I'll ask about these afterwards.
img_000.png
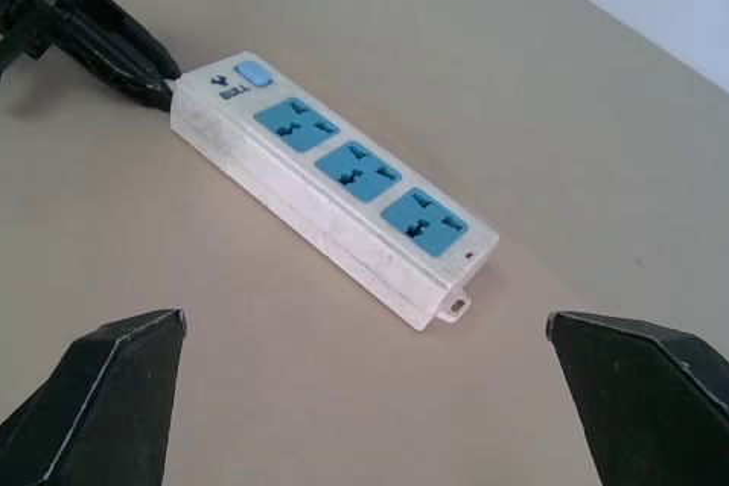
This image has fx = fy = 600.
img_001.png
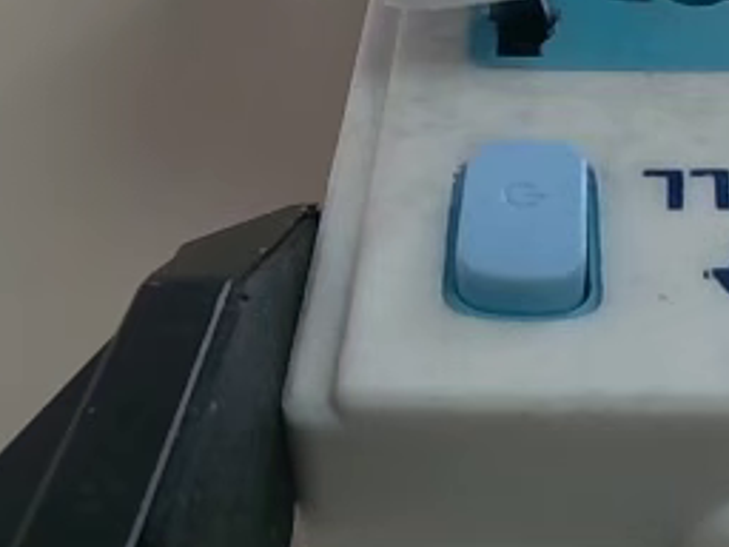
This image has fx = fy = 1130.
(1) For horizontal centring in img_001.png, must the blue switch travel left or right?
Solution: left
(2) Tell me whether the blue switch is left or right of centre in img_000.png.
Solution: left
